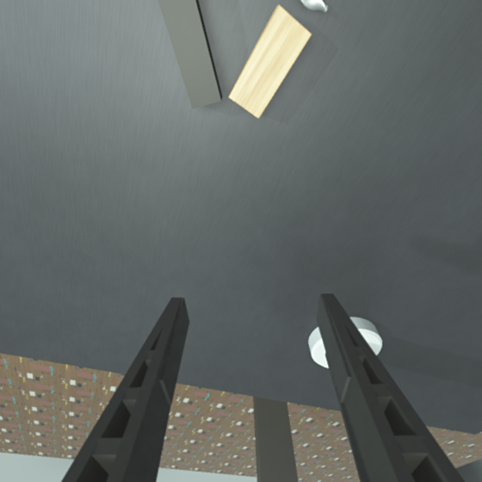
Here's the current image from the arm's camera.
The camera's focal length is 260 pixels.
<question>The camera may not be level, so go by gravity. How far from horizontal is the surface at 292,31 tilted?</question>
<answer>0°</answer>
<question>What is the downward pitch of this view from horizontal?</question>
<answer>54°</answer>
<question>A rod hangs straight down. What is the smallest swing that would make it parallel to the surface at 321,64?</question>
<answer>90°</answer>
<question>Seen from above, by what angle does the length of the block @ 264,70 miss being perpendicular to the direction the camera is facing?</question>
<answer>57°</answer>
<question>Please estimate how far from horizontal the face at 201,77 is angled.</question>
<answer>0°</answer>
